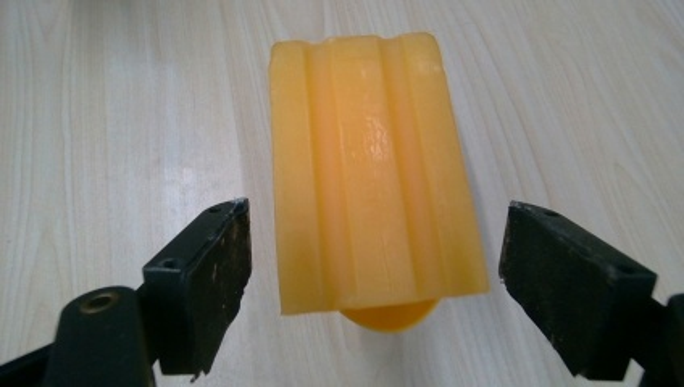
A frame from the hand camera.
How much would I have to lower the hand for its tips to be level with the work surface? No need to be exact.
10cm
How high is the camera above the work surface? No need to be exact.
21cm
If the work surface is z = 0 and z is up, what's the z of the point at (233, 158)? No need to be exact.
0cm
